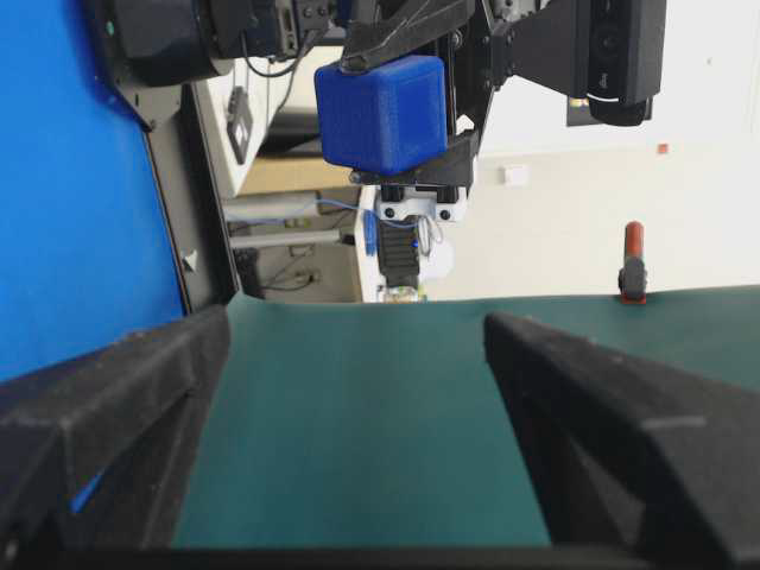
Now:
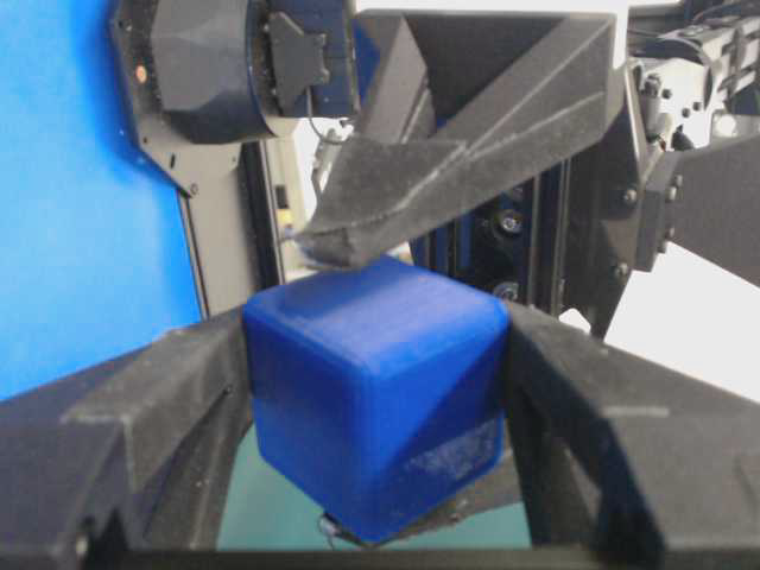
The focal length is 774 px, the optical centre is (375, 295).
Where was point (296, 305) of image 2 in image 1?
[340, 78]
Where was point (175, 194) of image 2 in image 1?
[139, 129]
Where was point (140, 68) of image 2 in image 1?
[109, 23]
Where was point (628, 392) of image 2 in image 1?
on the gripper
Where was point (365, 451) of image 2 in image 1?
[384, 132]
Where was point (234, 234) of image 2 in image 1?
[181, 167]
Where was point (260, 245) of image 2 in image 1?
[201, 179]
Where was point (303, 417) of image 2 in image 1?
[350, 129]
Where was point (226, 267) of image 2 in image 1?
[178, 195]
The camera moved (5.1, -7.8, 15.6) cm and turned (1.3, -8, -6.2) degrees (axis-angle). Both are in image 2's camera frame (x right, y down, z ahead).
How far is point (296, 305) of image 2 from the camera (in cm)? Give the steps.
Match in image 1: (340, 78)
Lens distortion: small
Corrected for the turn = (340, 78) rotated by (-1.3, 8, 6.2) degrees = (471, 99)
Parallax in y = 99 - 305 = -206 px
Pixels from centre = 99 - 295 = -196 px
Depth = (focal length · move down - pixels from centre · move ahead) / parallax = (774 · (-7.8) - (-196) · 15.6) / (-206) = (-6037.2 - (-3057.6)) / (-206) = -2979.6 / (-206) = 14.5 cm
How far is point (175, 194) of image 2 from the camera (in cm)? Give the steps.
Match in image 1: (139, 129)
Lens distortion: small
Corrected for the turn = (139, 129) rotated by (-1.3, 8, 6.2) degrees = (271, 134)
Parallax in x = 271 - 175 = 96 px
Pixels from centre = 271 - 375 = -104 px
Depth = (focal length · move right - pixels from centre · move ahead) / parallax = (774 · 5.1 - (-104) · 15.6) / 96 = (3947.4 - (-1622.4)) / 96 = 5569.8 / 96 = 58.0 cm
